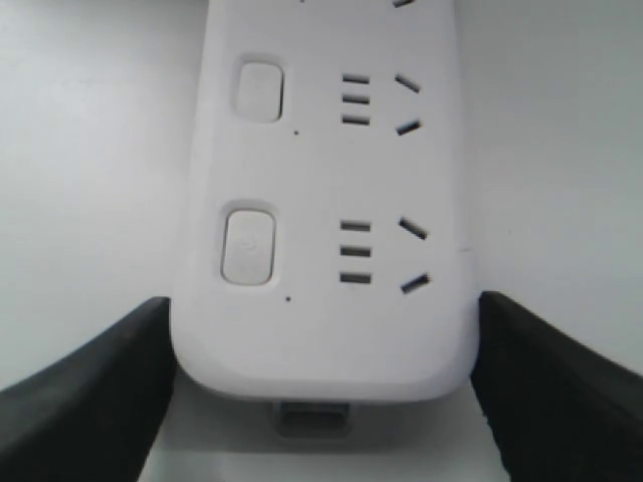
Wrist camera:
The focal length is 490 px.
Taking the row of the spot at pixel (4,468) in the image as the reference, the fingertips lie above it.
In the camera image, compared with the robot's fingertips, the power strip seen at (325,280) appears higher.
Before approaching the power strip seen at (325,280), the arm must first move 0 millimetres to the left and 19 millimetres up.
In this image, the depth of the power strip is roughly 113 millimetres.
